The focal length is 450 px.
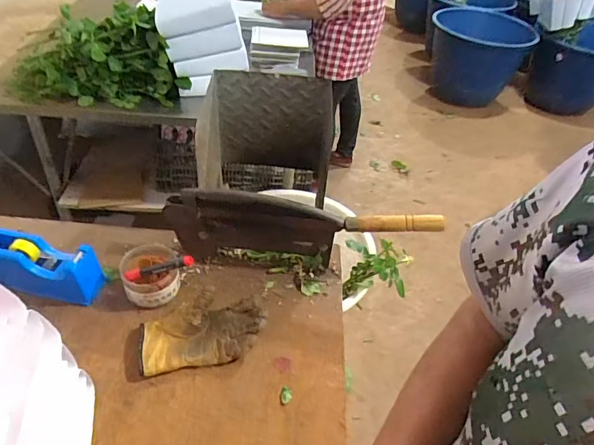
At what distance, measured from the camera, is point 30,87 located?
121.5 cm

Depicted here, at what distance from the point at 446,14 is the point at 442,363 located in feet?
8.406

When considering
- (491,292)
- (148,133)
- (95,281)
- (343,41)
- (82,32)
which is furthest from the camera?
(343,41)

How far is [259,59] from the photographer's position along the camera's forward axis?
1.434 m

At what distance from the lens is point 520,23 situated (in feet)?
7.795

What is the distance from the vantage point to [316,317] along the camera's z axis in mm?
814

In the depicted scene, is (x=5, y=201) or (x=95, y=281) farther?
(x=5, y=201)

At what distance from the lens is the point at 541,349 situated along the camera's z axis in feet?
0.848

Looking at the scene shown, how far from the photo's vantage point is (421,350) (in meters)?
1.572

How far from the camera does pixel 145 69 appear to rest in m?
1.225

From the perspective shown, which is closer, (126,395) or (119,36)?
(126,395)

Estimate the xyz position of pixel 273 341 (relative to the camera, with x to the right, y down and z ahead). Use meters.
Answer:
(-0.040, 0.205, 0.770)

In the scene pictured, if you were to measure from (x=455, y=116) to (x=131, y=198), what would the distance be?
1802 mm

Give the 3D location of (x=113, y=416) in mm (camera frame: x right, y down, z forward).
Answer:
(-273, 290, 668)

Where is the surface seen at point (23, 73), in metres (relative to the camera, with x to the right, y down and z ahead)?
(-0.727, -0.396, 1.191)

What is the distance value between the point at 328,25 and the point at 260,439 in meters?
1.402

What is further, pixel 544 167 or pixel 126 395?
pixel 544 167

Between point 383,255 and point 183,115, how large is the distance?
0.700 m

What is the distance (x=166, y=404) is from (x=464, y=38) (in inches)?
97.21

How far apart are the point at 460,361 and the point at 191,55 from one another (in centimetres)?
110.5

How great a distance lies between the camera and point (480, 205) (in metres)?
2.059

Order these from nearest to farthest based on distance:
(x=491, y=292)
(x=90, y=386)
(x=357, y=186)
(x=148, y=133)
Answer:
(x=491, y=292) < (x=90, y=386) < (x=148, y=133) < (x=357, y=186)

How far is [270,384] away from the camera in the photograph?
0.715m
